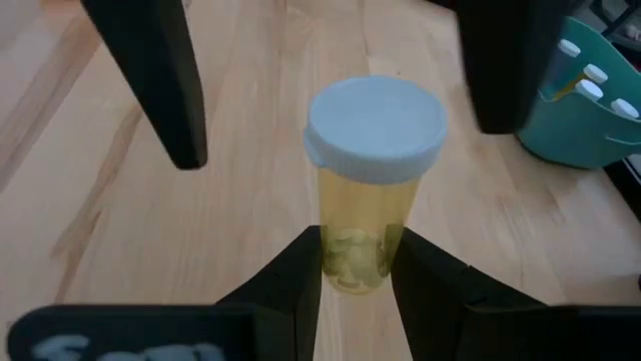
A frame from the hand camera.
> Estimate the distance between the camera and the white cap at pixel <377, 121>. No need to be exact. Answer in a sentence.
I'd say 6 centimetres.
